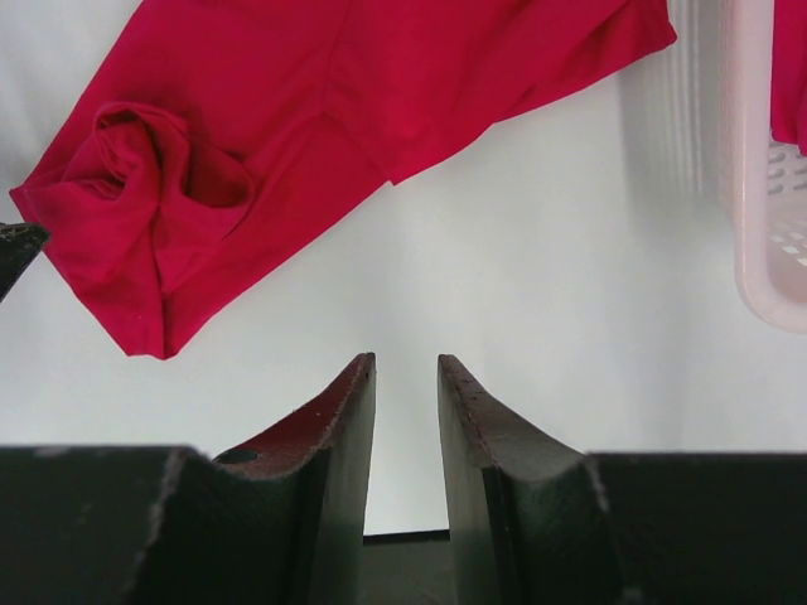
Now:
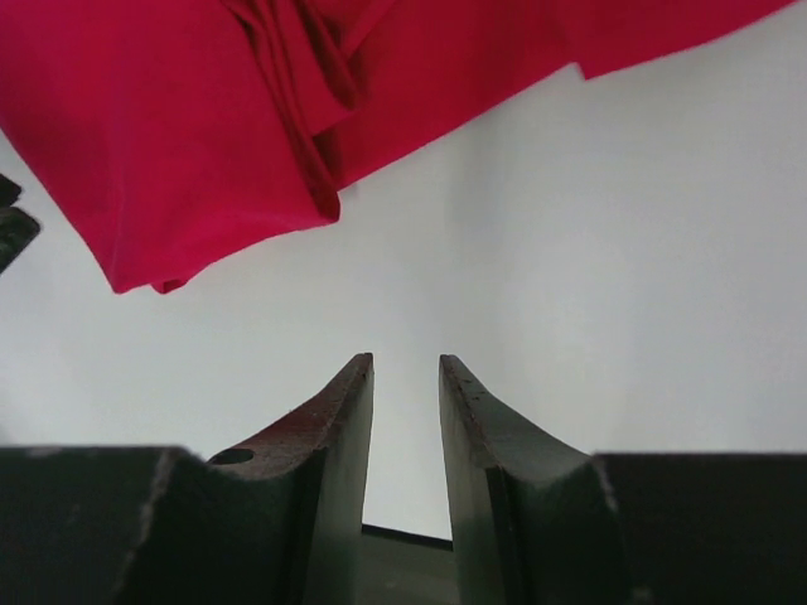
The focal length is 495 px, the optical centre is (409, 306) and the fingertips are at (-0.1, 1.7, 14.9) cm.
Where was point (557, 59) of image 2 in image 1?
[379, 179]
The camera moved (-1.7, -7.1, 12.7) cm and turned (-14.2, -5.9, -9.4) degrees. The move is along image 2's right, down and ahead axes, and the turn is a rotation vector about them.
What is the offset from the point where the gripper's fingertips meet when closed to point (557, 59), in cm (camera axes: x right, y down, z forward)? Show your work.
Same point in image 1: (379, 179)
Lens distortion: small
With the camera's turn undone = (379, 179) rotated by (14.2, 5.9, 9.4) degrees = (464, 37)
Disparity in x = 464 - 557 = -93 px
Pixels from centre = 464 - 409 = 55 px
Depth = (focal length × move right - pixels from centre × move ahead) / disparity = (495 × (-1.7) - 55 × 12.7) / (-93) = (-841.5 - 698.5) / (-93) = -1540 / (-93) = 16.6 cm
Right of the camera = (x - centre x) × depth / focal length = (557 - 409) × 16.6 / 495 = 5.0 cm
Down from the camera = (y - centre y) × depth / focal length = (59 - 306) × 16.6 / 495 = -8.3 cm
Offset = (right, down, depth) - fingertips = (5.0, -8.3, 16.6) - (-0.1, 1.7, 14.9) = (5.1, -10.0, 1.7) cm
Between the fingers? no
